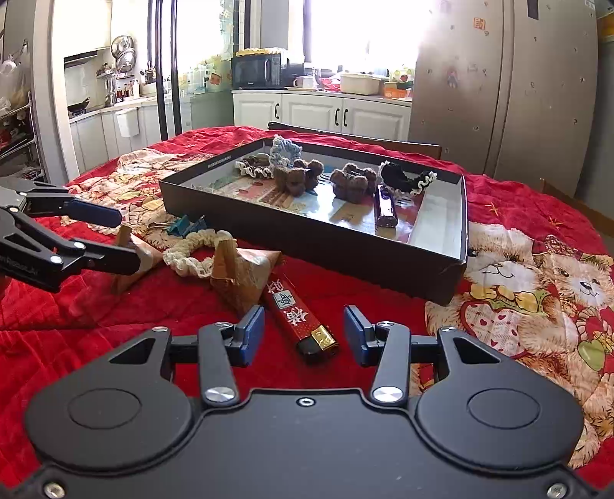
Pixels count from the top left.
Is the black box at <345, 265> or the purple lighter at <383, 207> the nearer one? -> black box
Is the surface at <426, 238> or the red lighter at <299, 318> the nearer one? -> red lighter at <299, 318>
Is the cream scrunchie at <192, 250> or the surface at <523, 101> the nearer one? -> cream scrunchie at <192, 250>
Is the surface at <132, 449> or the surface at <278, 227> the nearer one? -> surface at <132, 449>
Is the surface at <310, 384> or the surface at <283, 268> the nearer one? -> surface at <310, 384>
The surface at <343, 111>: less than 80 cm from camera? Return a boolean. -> false
